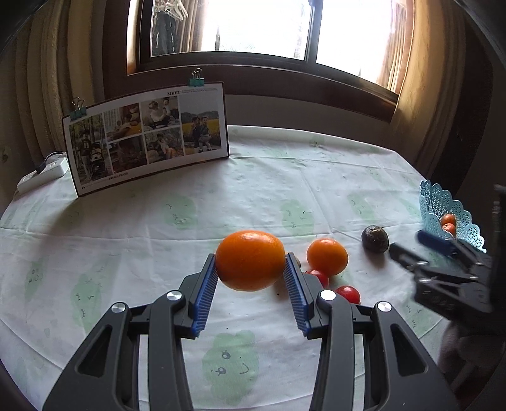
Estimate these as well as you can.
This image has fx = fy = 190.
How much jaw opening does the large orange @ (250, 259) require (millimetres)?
41 millimetres
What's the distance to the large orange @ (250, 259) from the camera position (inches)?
4.0 inches
